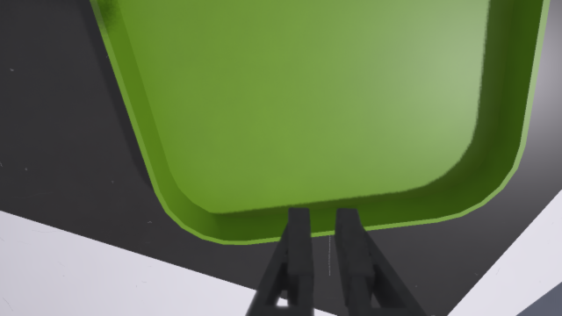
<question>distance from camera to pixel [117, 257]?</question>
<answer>33.0 cm</answer>
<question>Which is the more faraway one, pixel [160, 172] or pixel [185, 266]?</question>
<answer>pixel [185, 266]</answer>
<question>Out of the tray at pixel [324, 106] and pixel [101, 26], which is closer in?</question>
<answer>pixel [101, 26]</answer>
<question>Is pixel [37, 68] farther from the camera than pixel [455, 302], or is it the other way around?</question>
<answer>pixel [455, 302]</answer>
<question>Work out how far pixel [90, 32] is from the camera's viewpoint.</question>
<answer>24.5 cm</answer>
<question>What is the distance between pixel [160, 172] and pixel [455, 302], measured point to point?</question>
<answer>28.9 cm</answer>
